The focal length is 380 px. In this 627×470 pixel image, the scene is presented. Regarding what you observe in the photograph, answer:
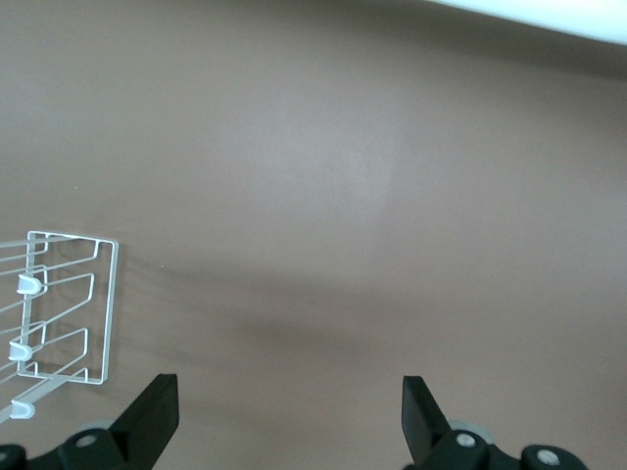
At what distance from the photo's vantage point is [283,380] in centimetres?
60.0

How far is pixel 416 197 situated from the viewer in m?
0.577

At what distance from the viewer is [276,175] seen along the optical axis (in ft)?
1.887

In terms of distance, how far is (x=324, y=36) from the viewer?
55.8 centimetres

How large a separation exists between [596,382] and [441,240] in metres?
0.341

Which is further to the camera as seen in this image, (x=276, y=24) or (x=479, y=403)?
(x=479, y=403)

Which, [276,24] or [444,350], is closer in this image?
[276,24]

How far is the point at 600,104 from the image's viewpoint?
564 millimetres

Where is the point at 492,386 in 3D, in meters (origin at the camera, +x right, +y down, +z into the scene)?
(0.280, 0.234, 0.601)

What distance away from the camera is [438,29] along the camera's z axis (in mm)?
556

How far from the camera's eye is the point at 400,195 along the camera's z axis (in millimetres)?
577

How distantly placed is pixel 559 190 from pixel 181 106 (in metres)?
0.588

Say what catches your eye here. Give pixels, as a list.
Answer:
- rack (59, 308)

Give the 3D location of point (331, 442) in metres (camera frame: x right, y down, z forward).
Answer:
(0.024, 0.327, 0.608)

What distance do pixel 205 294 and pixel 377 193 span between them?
1.011 feet

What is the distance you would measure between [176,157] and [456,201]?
1.409ft

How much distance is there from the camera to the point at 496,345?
23.44 inches
